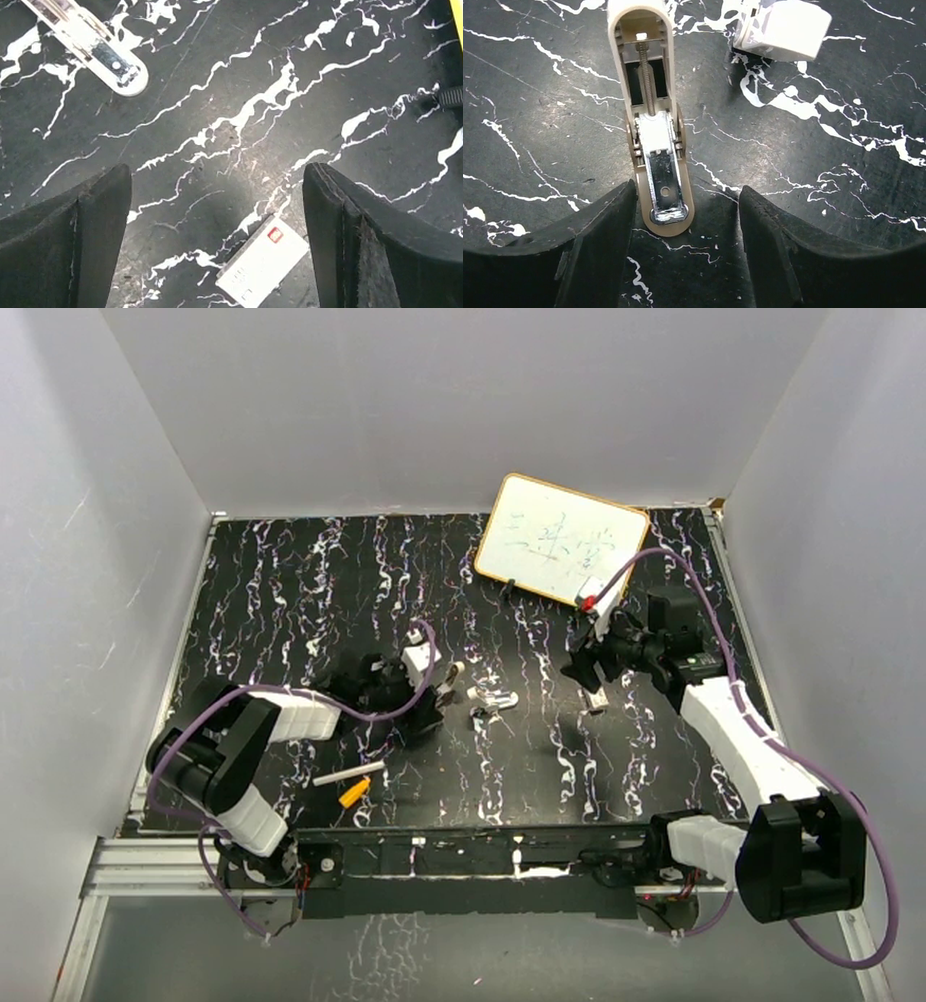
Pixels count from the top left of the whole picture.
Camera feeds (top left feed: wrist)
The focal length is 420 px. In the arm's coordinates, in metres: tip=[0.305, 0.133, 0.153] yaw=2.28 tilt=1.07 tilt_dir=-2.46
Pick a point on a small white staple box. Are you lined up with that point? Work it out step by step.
Small white staple box: at (263, 262)
Where the gripper would land if lowered vertically: (212, 185)
Offset right in the picture ≈ 0.033 m
Offset up in the picture ≈ -0.049 m
Picture right, in the arm's axes = (cos(yaw), sin(yaw)) = (cos(2.28), sin(2.28)) = (-0.651, 0.759)
Picture up, in the arm's axes = (-sin(yaw), cos(yaw)) = (-0.759, -0.651)
Move = offset right · picture right + offset up · picture up = 0.033 · (-0.651, 0.759) + (-0.049) · (-0.759, -0.651) = (0.016, 0.057) m
Target = tip + move = (0.305, 0.133) + (0.016, 0.057) = (0.321, 0.190) m
Length of the move = √(0.016² + 0.057²) = 0.059 m
Lined up (within 0.02 m)? 0.059 ≥ 0.02, so no
